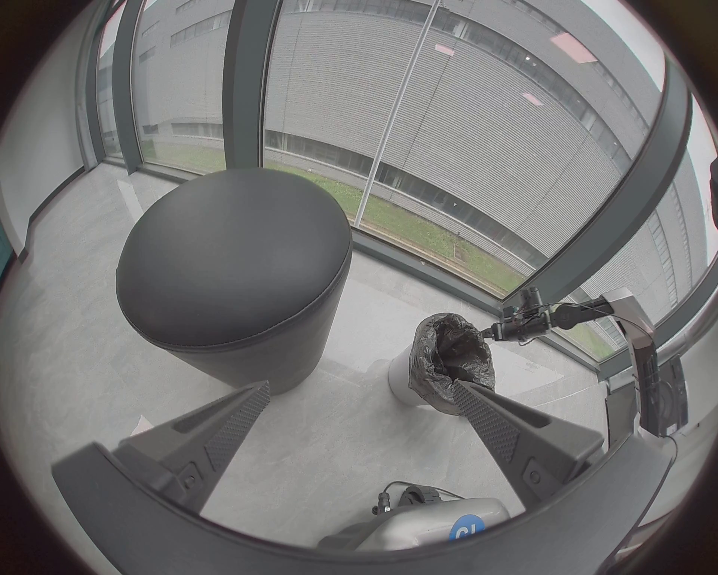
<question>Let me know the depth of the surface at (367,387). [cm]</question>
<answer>Depth: 55.0 cm.</answer>
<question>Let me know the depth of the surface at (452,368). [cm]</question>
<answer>Depth: 47.7 cm.</answer>
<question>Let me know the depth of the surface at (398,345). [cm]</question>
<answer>Depth: 66.1 cm.</answer>
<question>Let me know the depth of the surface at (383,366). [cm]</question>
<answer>Depth: 60.2 cm.</answer>
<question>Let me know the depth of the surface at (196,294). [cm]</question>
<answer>Depth: 13.6 cm.</answer>
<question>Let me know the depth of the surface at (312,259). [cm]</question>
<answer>Depth: 19.6 cm.</answer>
